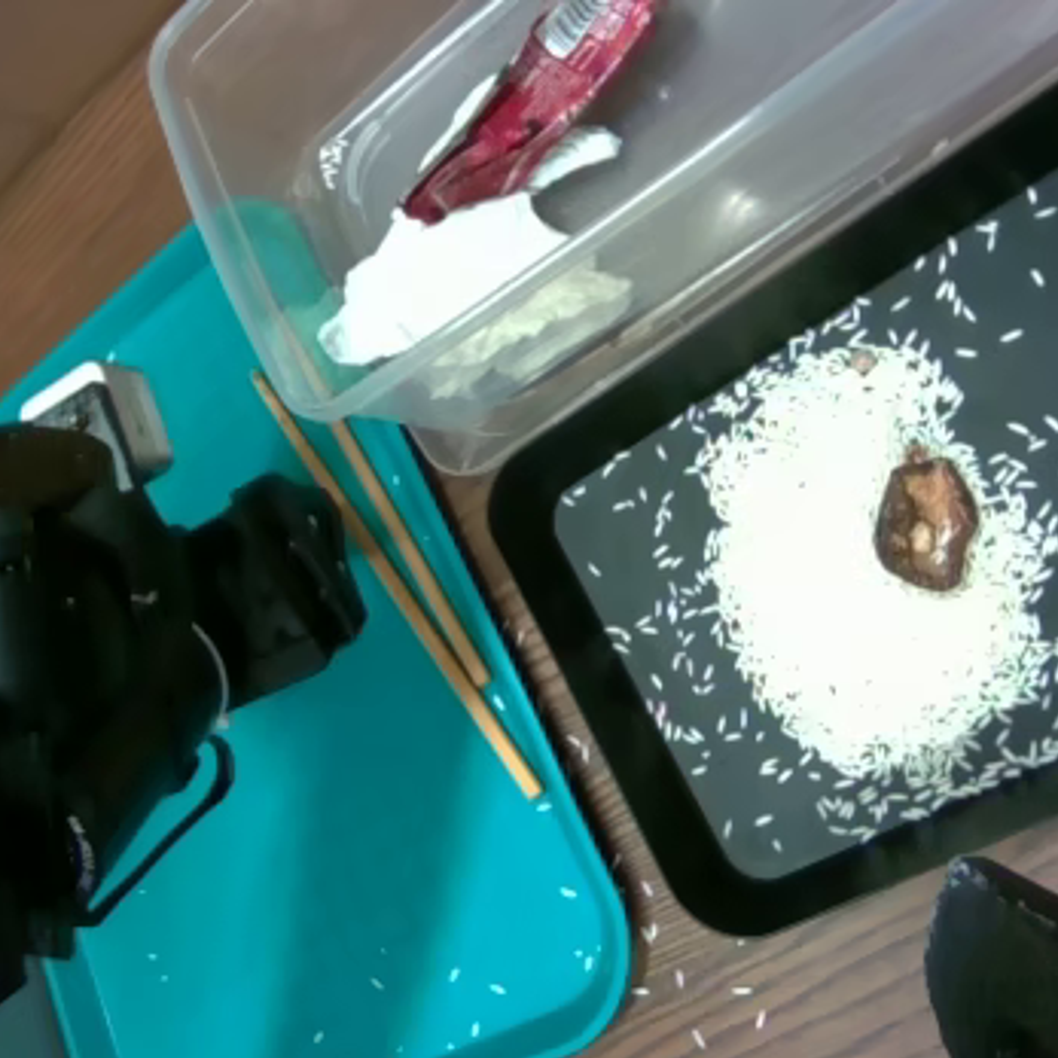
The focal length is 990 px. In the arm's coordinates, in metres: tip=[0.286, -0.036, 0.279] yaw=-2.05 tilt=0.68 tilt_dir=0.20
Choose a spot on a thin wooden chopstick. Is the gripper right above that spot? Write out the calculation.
Thin wooden chopstick: at (443, 614)
Spot straight below the gripper: (821, 711)
Error right in the picture ~ -0.149 m
Error up in the picture ~ 0.034 m
Picture right, in the arm's axes = (cos(yaw), sin(yaw)) = (cos(-2.05), sin(-2.05)) = (-0.461, -0.887)
Picture up, in the arm's axes = (-sin(yaw), cos(yaw)) = (0.887, -0.461)
Move = error right * picture right + error up * picture up = -0.149 * (-0.461, -0.887) + 0.034 * (0.887, -0.461) = (0.099, 0.116) m
New position = tip + move = (0.286, -0.036) + (0.099, 0.116) = (0.385, 0.080) m
Length of the move = sqrt(0.099**2 + 0.116**2) = 0.153 m
Lined up (within 0.02 m)? 0.153 >= 0.02, so no
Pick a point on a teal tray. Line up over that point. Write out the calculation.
Teal tray: at (370, 943)
Spot straight below the gripper: (821, 711)
Error right in the picture ~ -0.184 m
Error up in the picture ~ -0.107 m
Picture right, in the arm's axes = (cos(yaw), sin(yaw)) = (cos(-2.05), sin(-2.05)) = (-0.461, -0.887)
Picture up, in the arm's axes = (-sin(yaw), cos(yaw)) = (0.887, -0.461)
Move = error right * picture right + error up * picture up = -0.184 * (-0.461, -0.887) + (-0.107) * (0.887, -0.461) = (-0.010, 0.213) m
New position = tip + move = (0.286, -0.036) + (-0.010, 0.213) = (0.276, 0.177) m
Length of the move = sqrt((-0.010)**2 + 0.213**2) = 0.213 m
Lined up before the move (within 0.02 m)? 0.213 >= 0.02, so no
